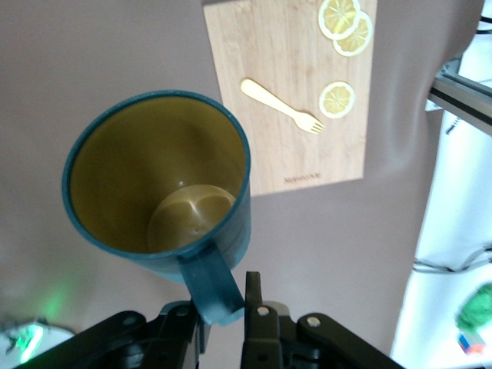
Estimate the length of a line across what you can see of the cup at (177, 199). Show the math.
Real size: about 7.1 cm
Edges: (134, 261), (235, 118)
Size in the image = sqrt((235 - 134)^2 + (261 - 118)^2) = 175 px
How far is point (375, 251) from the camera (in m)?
0.729
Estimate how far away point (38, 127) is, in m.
0.487
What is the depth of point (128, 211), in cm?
17.2
